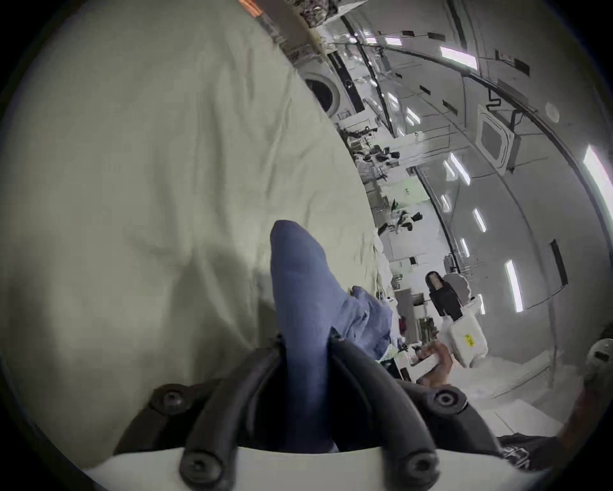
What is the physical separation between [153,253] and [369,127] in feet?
25.363

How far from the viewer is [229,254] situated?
127 millimetres

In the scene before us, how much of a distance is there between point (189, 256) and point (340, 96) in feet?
5.183

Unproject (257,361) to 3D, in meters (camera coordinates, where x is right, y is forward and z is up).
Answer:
(-0.021, 0.066, -0.049)

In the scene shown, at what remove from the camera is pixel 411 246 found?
15.754 feet

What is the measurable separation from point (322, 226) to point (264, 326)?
0.679ft

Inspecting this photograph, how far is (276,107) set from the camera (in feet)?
0.810

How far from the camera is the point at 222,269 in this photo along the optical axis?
0.120 metres

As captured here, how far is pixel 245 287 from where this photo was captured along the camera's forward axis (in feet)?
0.442

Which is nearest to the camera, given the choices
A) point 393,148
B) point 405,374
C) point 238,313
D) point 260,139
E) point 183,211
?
point 183,211

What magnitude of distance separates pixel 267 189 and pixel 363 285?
0.391 metres

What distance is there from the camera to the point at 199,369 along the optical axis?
83 millimetres

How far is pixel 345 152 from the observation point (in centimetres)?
87.3

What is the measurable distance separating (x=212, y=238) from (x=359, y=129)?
25.430 feet

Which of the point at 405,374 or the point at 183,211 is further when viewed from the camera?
the point at 405,374

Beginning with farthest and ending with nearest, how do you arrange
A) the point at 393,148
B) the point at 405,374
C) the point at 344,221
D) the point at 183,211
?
the point at 393,148, the point at 344,221, the point at 405,374, the point at 183,211

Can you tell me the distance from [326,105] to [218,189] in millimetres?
1569

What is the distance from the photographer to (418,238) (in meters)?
4.805

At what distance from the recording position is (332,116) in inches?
50.37

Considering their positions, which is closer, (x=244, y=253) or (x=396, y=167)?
(x=244, y=253)

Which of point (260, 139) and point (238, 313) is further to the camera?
point (260, 139)

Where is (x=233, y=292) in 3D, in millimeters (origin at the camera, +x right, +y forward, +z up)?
(-54, 123, -34)

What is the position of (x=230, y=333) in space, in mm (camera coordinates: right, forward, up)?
(-54, 112, -62)
